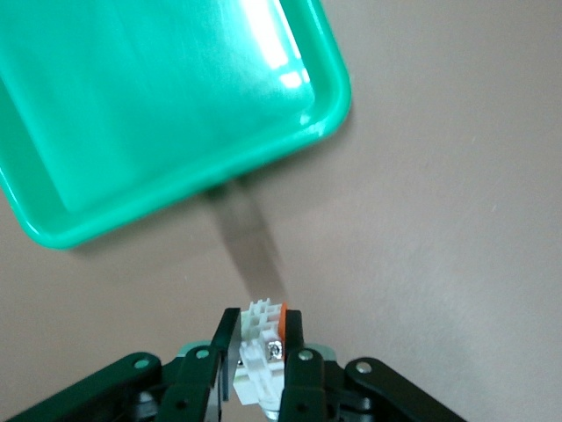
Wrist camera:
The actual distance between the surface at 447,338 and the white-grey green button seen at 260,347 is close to 0.171 m.
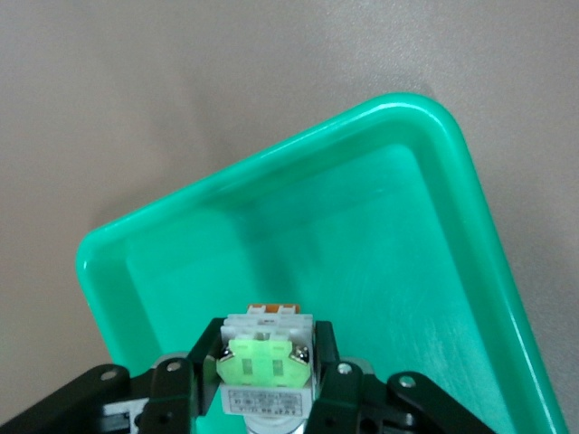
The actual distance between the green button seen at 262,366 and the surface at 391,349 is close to 0.105 m.
